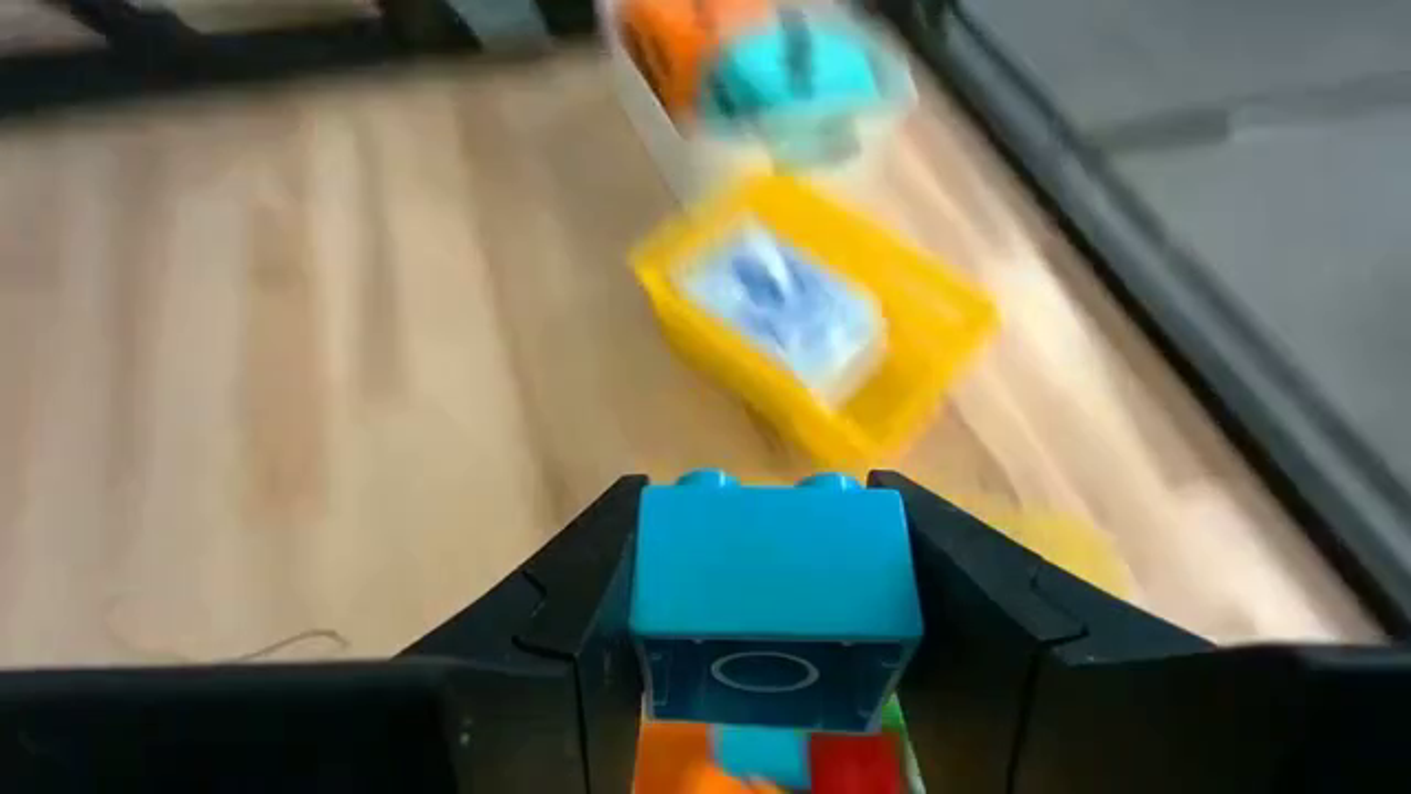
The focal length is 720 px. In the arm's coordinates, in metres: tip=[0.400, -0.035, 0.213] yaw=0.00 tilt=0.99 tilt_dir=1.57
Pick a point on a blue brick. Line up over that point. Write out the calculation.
Blue brick: at (770, 561)
Going straight down, the gripper lands at: (730, 750)
Error right in the image ≈ -0.002 m
Error up in the image ≈ -0.016 m (as if seen from straight overhead; perspective puts the point's pixel above the landing spot)
Image right, in the arm's axes = (cos(yaw), sin(yaw)) = (cos(0.00), sin(0.00)) = (1.000, 0.000)
Image up, in the arm's axes = (-sin(yaw), cos(yaw)) = (0.000, 1.000)
Move = error right * image right + error up * image up = -0.002 * (1.000, 0.000) + (-0.016) * (0.000, 1.000) = (-0.002, -0.016) m
Goal = tip + move = (0.400, -0.035) + (-0.002, -0.016) = (0.398, -0.051) m
Distance to move = sqrt((-0.002)^2 + (-0.016)^2) = 0.016 m
Lined up already (within 0.02 m)? 0.016 < 0.02, so yes
